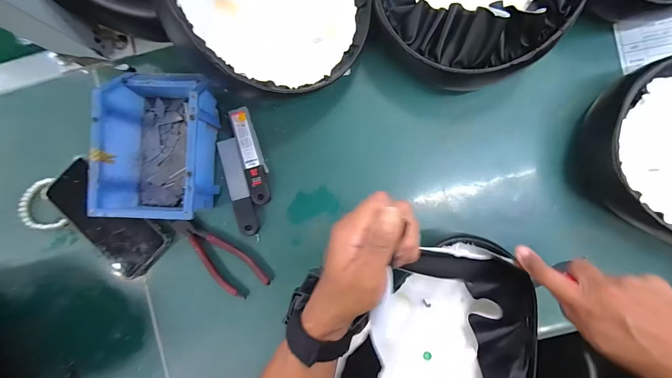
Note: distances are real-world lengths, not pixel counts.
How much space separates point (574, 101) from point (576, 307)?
27.2 cm

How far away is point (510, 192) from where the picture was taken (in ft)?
1.28

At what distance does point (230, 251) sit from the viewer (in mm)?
404

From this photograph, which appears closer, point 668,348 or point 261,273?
point 668,348

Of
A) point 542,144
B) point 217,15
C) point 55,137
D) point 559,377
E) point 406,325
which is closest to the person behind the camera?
point 217,15

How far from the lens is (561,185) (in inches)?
15.17

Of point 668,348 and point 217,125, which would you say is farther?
point 217,125

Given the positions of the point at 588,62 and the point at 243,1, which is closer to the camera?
the point at 243,1

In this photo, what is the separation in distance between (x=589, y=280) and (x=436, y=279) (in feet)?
0.44

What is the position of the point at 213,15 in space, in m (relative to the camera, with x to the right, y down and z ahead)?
(-0.122, -0.173, 0.300)

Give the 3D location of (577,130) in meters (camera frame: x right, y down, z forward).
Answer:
(0.306, -0.074, 0.381)

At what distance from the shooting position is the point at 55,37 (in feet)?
1.16

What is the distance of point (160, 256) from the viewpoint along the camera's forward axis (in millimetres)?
410

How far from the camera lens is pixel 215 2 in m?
0.30

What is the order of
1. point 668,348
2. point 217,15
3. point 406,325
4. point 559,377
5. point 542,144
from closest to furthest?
point 668,348 → point 217,15 → point 406,325 → point 542,144 → point 559,377

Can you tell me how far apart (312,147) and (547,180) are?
12.15 inches

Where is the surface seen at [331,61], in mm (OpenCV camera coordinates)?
(-5, -154, 364)

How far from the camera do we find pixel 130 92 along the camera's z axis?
1.258 feet

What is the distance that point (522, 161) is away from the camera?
0.39 meters

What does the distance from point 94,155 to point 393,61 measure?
371 millimetres

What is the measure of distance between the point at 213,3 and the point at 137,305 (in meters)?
0.39

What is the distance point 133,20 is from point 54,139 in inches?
26.50

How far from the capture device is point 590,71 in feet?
1.29
